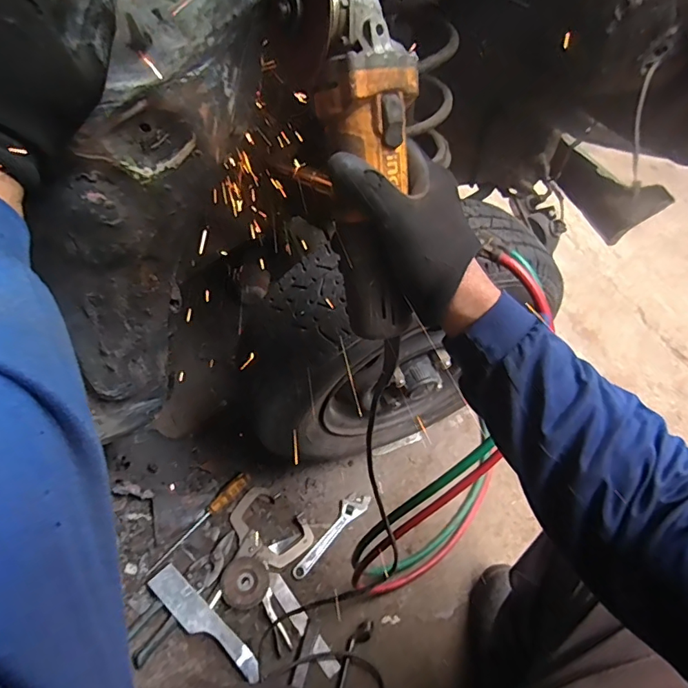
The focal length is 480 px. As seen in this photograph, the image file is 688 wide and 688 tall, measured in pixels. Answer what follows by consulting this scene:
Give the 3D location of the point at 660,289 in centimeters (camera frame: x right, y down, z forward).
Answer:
(101.7, -17.5, 152.6)

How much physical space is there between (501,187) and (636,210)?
0.246 m

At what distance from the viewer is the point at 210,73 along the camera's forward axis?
317mm

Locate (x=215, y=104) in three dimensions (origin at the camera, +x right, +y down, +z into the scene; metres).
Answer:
(-0.090, -0.166, 0.330)

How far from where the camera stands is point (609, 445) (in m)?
0.334

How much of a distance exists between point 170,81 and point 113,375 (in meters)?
0.278

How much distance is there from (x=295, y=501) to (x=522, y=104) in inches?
32.39

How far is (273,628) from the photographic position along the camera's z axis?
0.806 m

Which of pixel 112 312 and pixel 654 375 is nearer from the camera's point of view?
pixel 112 312

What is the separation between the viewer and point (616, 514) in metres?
0.331

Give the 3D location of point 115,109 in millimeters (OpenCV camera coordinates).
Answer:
(-145, -148, 301)

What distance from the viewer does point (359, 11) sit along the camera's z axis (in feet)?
1.003

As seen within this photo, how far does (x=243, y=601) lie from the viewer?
0.811 meters

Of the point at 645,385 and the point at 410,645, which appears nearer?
the point at 410,645

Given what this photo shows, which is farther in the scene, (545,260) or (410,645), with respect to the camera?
(410,645)

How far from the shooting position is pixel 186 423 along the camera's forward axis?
102.4 cm

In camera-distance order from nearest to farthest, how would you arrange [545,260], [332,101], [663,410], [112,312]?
[332,101], [112,312], [545,260], [663,410]

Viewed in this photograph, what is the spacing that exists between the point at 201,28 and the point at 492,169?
0.739 meters

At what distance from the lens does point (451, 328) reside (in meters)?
0.380

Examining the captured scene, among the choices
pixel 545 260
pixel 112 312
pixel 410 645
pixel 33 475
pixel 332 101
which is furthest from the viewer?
pixel 410 645

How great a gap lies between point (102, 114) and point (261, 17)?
12.8 cm

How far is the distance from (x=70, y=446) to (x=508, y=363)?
28.1cm

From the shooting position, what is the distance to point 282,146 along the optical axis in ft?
2.050
